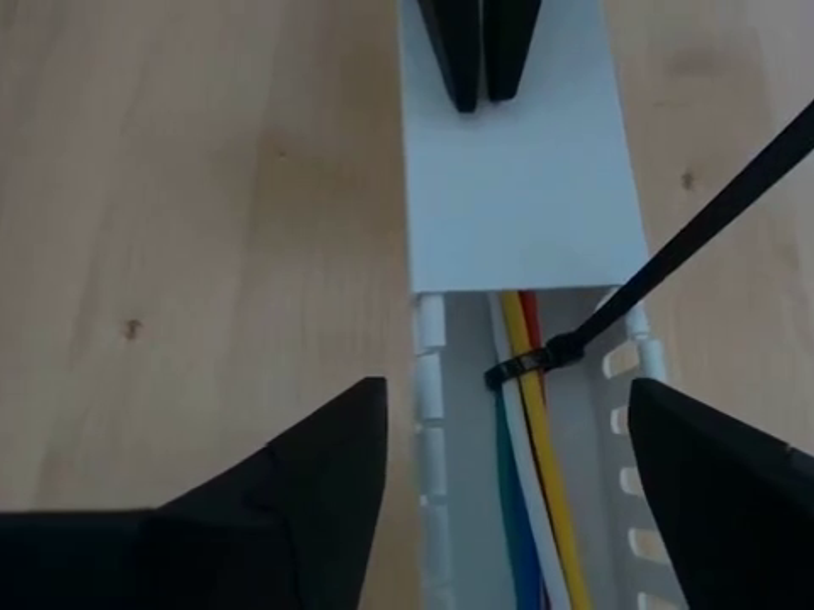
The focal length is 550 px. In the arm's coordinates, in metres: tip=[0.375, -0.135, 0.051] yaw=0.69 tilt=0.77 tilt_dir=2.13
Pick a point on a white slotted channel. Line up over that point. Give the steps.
White slotted channel: pixel (440, 422)
Going straight down, the gripper lands at: (474, 433)
Offset right in the picture ≈ -0.013 m
Offset up in the picture ≈ -0.005 m
Picture right, in the arm's axes = (cos(yaw), sin(yaw)) = (cos(0.69), sin(0.69)) = (0.771, 0.637)
Picture up, in the arm's axes = (-sin(yaw), cos(yaw)) = (-0.637, 0.771)
Move = offset right × picture right + offset up × picture up = -0.013 × (0.771, 0.637) + (-0.005) × (-0.637, 0.771) = (-0.007, -0.012) m
Goal = tip + move = (0.375, -0.135) + (-0.007, -0.012) = (0.368, -0.147) m
Distance to move = √((-0.007)² + (-0.012)²) = 0.014 m
Lined up already (within 0.02 m)? 0.014 < 0.02, so yes
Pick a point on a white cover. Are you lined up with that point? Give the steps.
White cover: pixel (518, 187)
Going straight down, the gripper lands at: (474, 433)
Offset right in the picture ≈ 0.002 m
Offset up in the picture ≈ 0.044 m
Picture right, in the arm's axes = (cos(yaw), sin(yaw)) = (cos(0.69), sin(0.69)) = (0.771, 0.637)
Picture up, in the arm's axes = (-sin(yaw), cos(yaw)) = (-0.637, 0.771)
Move = offset right × picture right + offset up × picture up = 0.002 × (0.771, 0.637) + 0.044 × (-0.637, 0.771) = (-0.026, 0.035) m
Goal = tip + move = (0.375, -0.135) + (-0.026, 0.035) = (0.349, -0.100) m
Distance to move = √((-0.026)² + 0.035²) = 0.044 m
Lined up (within 0.02 m)? 0.044 ≥ 0.02, so no
